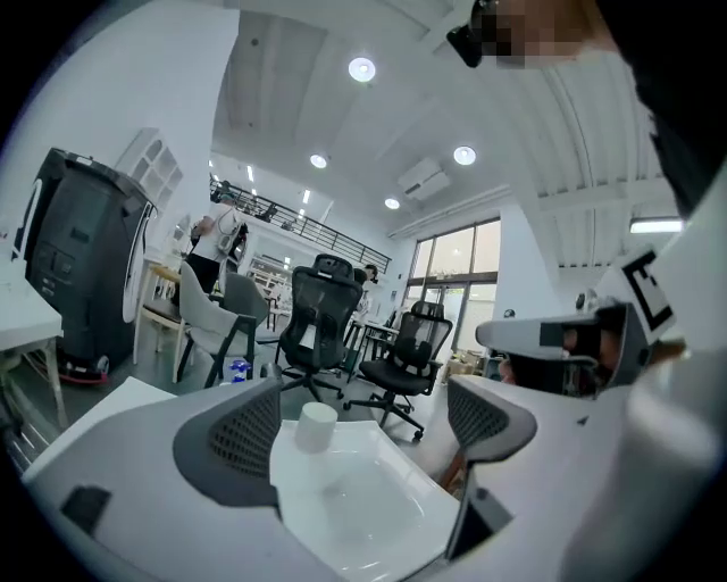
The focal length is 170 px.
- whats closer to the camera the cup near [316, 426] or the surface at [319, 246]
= cup near [316, 426]
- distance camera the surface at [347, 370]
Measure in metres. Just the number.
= 2.163
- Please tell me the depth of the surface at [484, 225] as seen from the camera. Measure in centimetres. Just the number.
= 402.9
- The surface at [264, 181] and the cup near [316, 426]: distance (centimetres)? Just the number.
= 755.9
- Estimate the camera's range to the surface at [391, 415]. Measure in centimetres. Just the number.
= 135.8
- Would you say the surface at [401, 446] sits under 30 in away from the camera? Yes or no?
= no
